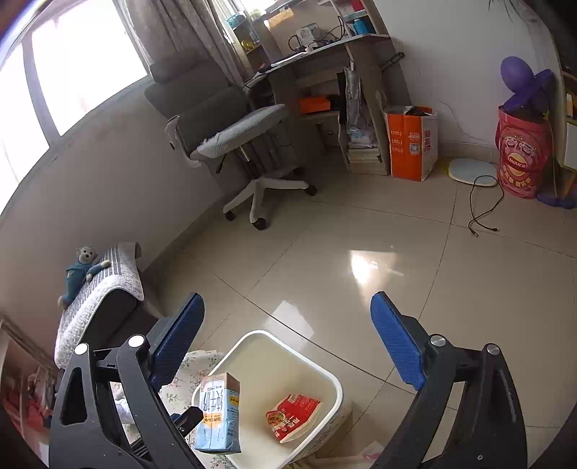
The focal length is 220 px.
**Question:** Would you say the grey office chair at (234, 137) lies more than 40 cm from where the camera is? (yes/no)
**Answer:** Yes.

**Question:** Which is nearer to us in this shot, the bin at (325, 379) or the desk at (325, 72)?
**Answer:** The bin.

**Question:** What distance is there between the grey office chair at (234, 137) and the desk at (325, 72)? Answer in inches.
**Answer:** About 29.6 in.

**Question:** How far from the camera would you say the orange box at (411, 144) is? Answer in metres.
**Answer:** 0.811 m from the camera.

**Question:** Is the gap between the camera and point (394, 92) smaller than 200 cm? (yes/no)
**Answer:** Yes.

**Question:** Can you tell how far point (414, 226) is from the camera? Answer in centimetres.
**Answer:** I'd say 73.7 cm.

